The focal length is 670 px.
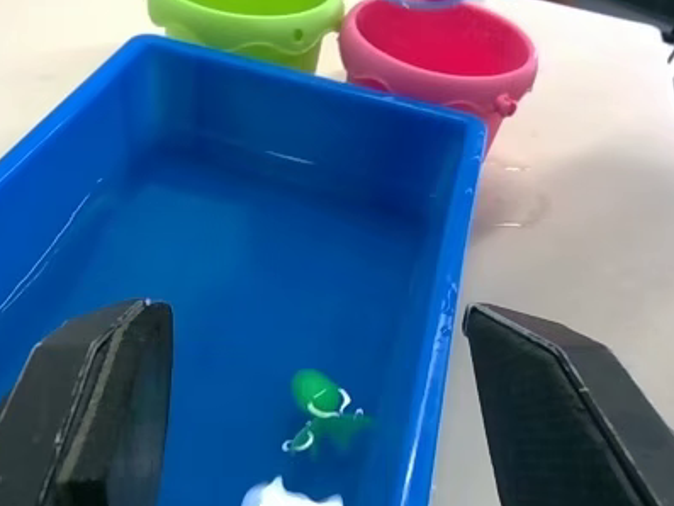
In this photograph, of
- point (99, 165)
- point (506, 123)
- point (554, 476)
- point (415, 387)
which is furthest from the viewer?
point (506, 123)

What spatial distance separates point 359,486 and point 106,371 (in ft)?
0.59

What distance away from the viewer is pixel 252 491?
0.22 m

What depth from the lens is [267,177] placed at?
14.69 inches

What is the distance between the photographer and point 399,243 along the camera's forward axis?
1.166ft

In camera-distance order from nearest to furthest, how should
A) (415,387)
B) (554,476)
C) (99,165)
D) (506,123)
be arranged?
(554,476) < (415,387) < (99,165) < (506,123)

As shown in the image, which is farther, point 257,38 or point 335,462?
point 257,38

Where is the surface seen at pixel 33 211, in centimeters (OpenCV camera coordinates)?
(-12.7, -1.7, 27.4)

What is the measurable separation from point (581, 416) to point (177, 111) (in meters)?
0.33

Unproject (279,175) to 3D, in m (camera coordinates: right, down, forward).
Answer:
(-0.032, -0.042, 0.373)

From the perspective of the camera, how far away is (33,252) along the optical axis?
0.28m

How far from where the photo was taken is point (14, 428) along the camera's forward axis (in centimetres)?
6.0

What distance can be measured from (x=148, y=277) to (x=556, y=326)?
0.23 m

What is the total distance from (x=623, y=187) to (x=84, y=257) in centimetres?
34.3

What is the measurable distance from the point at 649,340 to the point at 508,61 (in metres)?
0.17

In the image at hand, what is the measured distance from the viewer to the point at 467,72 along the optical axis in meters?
0.41

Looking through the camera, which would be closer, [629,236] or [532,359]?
[532,359]

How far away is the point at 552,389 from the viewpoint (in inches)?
2.90

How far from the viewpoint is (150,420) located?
80 mm

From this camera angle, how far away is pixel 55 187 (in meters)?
0.29

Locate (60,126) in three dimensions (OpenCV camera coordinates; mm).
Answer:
(-117, -53, 278)
